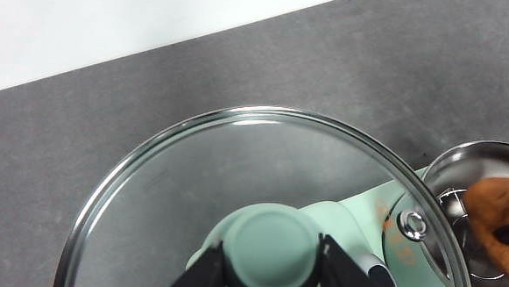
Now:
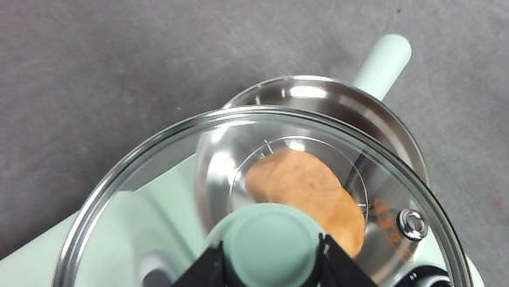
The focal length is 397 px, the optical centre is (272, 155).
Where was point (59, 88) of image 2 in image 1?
hidden
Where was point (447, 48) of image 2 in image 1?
out of view
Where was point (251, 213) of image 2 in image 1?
moved
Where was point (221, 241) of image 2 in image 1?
on the gripper
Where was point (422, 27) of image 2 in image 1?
out of view
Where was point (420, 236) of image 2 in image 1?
moved
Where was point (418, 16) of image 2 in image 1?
out of view
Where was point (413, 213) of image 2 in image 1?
moved
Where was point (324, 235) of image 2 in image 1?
on the gripper
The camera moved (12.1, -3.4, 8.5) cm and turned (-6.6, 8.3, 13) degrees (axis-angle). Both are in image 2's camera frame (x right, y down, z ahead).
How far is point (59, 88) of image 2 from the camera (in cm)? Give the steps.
Same point in image 1: hidden, so can't triangulate
Depth ≈ 42.0 cm
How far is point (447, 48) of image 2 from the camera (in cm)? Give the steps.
Same point in image 1: out of view, so can't triangulate
Depth ≈ 48.9 cm
